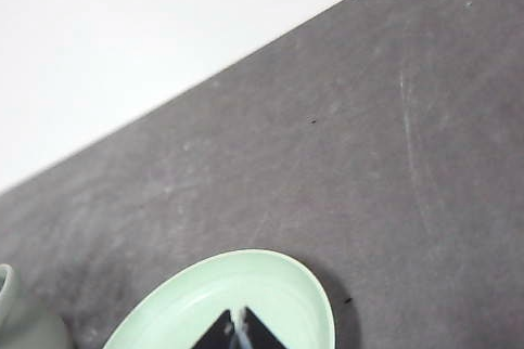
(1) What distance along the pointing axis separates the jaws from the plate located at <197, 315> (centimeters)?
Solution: 22.3 cm
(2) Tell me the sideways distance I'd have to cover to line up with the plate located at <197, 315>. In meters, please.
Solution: left 0.031 m
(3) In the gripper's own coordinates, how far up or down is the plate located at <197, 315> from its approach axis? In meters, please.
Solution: down 0.135 m
